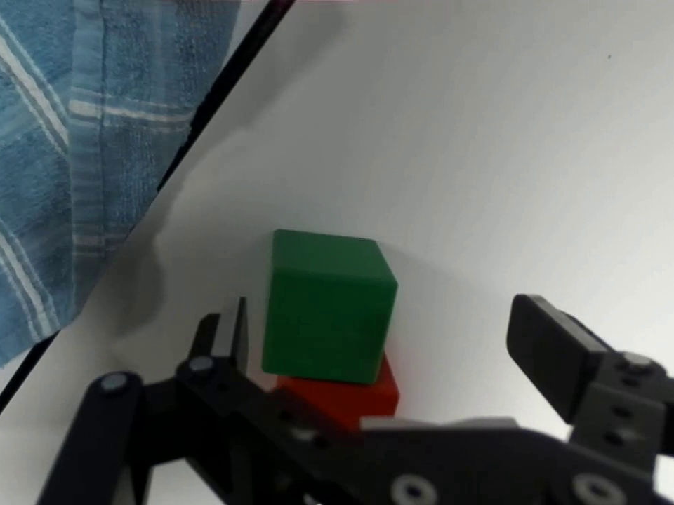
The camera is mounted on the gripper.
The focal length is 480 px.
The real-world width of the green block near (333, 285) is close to 4.9 cm.
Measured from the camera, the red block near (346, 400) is 20.6 cm away.
